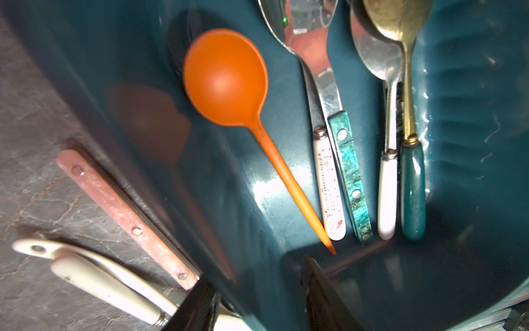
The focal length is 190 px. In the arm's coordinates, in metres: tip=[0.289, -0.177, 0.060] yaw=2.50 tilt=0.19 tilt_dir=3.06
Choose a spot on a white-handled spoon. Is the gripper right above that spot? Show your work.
White-handled spoon: at (329, 186)
Spot straight below the gripper: (253, 218)
Offset right in the image ≈ 0.052 m
Offset up in the image ≈ 0.022 m
Image right, in the arm's axes = (cos(yaw), sin(yaw)) = (cos(2.50), sin(2.50)) = (-0.801, 0.598)
Image up, in the arm's axes = (-sin(yaw), cos(yaw)) = (-0.598, -0.801)
Move = offset right × image right + offset up × image up = 0.052 × (-0.801, 0.598) + 0.022 × (-0.598, -0.801) = (-0.055, 0.013) m
New position = tip + move = (0.289, -0.177) + (-0.055, 0.013) = (0.234, -0.164) m
Length of the move = √((-0.055)² + 0.013²) = 0.057 m
Lined up (within 0.02 m)? 0.057 ≥ 0.02, so no
